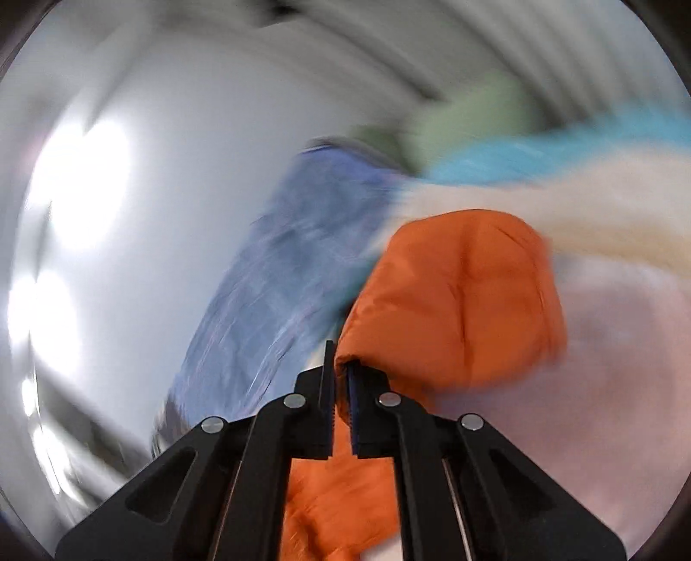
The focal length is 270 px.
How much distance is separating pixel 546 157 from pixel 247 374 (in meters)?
1.177

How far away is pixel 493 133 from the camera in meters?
0.475

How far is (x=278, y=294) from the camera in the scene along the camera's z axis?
1.028 m

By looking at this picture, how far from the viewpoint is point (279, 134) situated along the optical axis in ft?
3.834

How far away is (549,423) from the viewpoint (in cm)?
11.8

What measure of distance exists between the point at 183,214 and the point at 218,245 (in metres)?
0.263

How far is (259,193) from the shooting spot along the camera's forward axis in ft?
3.930

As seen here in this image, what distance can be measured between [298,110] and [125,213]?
110.5 centimetres

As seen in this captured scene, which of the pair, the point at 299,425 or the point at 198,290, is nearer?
the point at 299,425

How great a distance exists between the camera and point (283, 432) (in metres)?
0.064

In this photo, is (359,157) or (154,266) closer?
(359,157)

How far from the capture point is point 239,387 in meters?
1.009

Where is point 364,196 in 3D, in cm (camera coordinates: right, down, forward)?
(8.4, -31.8, 95.0)

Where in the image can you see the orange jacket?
[467,297]

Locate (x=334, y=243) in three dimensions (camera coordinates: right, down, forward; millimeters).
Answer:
(-27, -143, 976)

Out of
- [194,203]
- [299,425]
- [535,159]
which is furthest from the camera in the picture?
[194,203]

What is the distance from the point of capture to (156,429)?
1.159m

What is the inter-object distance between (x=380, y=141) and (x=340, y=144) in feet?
0.619
